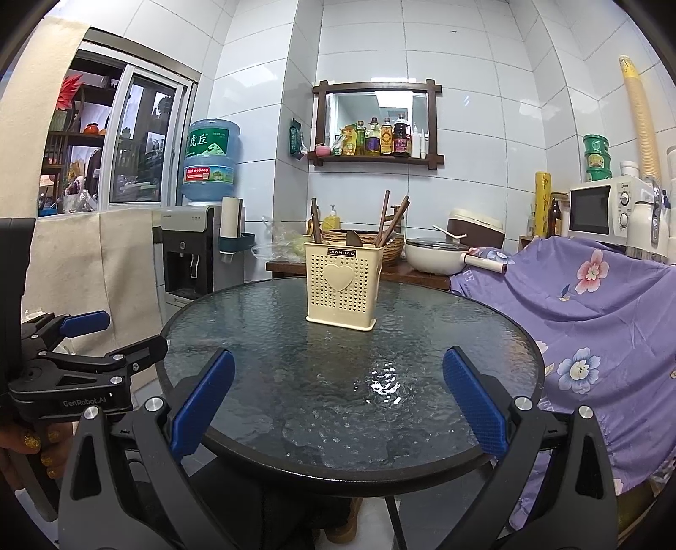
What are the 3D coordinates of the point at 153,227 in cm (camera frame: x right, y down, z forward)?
(-87.1, -21.6, 99.5)

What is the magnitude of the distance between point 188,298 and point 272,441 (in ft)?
3.39

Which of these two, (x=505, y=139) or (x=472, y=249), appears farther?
(x=505, y=139)

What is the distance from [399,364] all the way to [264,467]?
0.25 meters

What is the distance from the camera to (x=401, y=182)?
1.37 metres

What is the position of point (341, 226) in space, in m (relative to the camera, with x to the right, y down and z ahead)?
(0.022, -0.269, 1.504)

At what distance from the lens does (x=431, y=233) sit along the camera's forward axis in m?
1.38

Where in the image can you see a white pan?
(439,256)

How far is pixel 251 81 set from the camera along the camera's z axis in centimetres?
106.5

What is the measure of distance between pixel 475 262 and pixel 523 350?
58.7 centimetres

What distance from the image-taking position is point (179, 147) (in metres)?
1.07

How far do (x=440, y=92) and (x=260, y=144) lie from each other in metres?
1.08

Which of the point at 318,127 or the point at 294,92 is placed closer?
the point at 294,92

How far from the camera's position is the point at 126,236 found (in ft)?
2.79

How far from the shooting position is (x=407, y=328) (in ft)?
1.64

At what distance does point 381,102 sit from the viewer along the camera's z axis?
1.31 metres

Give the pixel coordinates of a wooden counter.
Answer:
[415,277]

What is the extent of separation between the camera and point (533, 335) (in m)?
0.64

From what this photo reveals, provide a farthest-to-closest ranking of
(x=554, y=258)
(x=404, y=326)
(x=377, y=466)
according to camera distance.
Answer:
(x=554, y=258)
(x=404, y=326)
(x=377, y=466)
